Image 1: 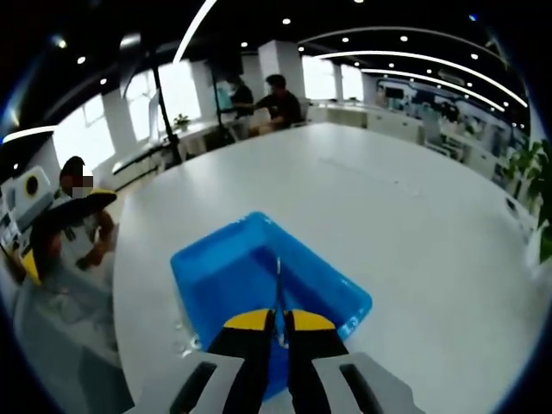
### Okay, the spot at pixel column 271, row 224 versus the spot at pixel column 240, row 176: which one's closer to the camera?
the spot at pixel column 271, row 224

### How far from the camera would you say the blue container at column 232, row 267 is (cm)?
22.3 centimetres

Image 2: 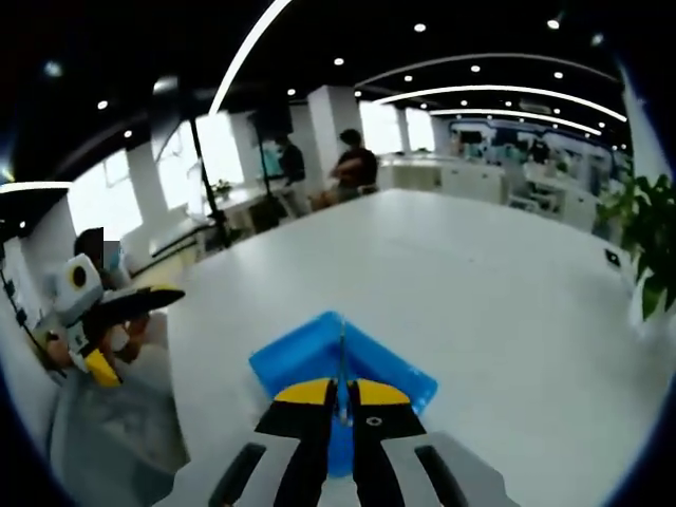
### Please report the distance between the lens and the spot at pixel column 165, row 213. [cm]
284.6 centimetres

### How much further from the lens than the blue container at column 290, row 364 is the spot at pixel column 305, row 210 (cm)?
205.0 centimetres

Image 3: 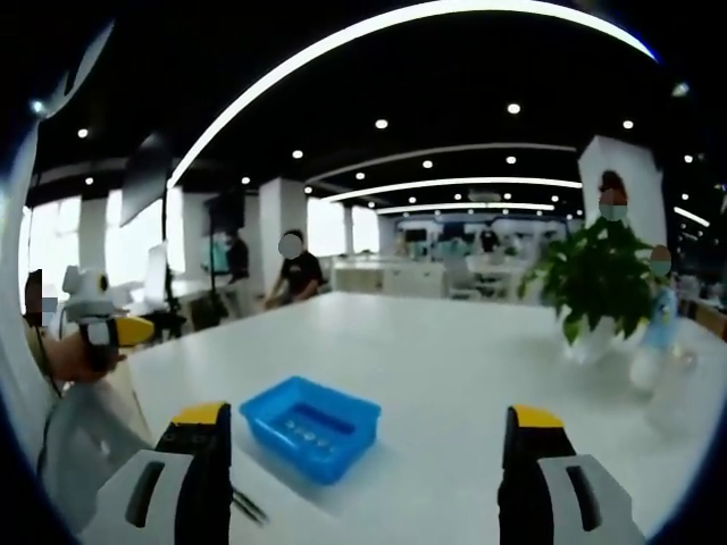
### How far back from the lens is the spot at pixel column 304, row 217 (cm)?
389.6 centimetres

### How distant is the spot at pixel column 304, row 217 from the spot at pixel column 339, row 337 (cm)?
362.1 centimetres

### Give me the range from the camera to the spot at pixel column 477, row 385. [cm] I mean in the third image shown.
39.9 centimetres

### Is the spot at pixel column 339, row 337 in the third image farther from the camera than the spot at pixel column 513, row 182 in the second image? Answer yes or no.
no

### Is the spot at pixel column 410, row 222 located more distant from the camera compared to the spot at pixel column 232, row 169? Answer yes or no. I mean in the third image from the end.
no

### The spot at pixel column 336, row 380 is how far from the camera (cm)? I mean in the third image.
45.9 centimetres

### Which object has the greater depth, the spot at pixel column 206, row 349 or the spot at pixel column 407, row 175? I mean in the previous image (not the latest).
the spot at pixel column 407, row 175

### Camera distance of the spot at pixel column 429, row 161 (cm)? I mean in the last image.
368.5 centimetres

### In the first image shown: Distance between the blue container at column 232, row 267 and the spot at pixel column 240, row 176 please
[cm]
29.3 centimetres

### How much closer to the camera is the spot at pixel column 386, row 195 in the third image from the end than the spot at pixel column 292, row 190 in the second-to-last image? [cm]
181.9 centimetres

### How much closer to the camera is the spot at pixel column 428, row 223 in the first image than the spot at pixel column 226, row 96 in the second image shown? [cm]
230.4 centimetres

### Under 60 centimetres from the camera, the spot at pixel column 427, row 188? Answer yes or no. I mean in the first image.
yes

